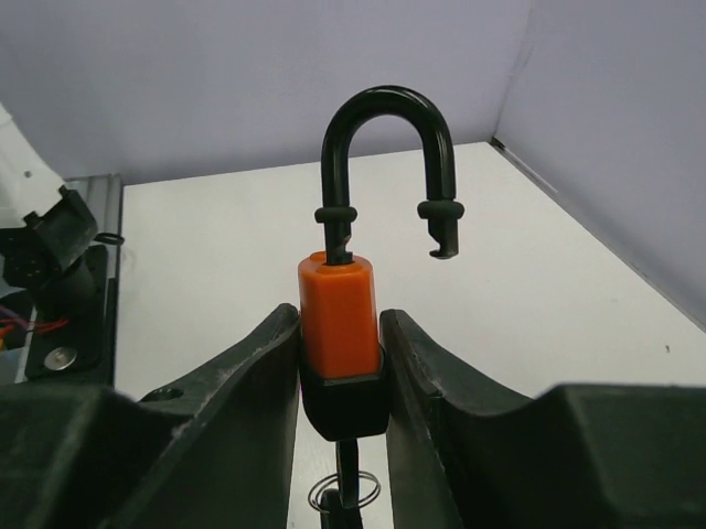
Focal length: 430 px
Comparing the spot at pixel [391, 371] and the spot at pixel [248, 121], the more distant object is the spot at pixel [248, 121].
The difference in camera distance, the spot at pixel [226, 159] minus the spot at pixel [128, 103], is 0.115 m.
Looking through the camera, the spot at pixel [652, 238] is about 0.639 m away.
